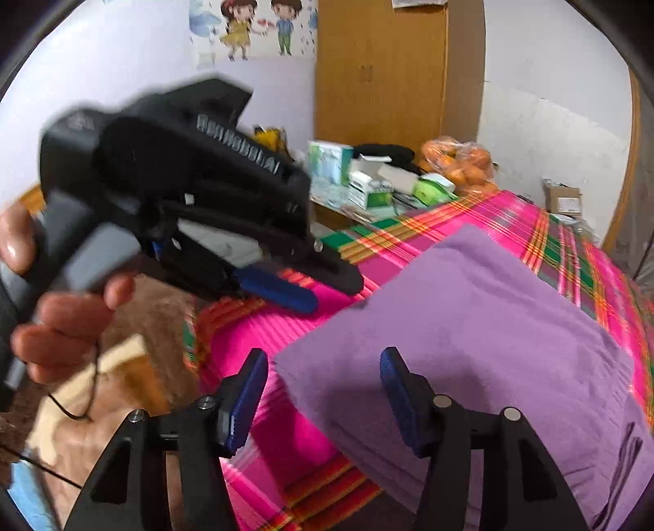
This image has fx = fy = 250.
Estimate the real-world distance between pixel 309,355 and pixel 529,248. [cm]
35.3 cm
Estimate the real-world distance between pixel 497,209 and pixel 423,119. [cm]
73.1 cm
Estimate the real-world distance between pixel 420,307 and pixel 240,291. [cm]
12.0 cm
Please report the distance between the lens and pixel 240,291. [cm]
15.4 cm
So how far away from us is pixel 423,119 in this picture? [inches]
32.5 in
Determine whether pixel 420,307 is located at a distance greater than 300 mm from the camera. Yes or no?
no
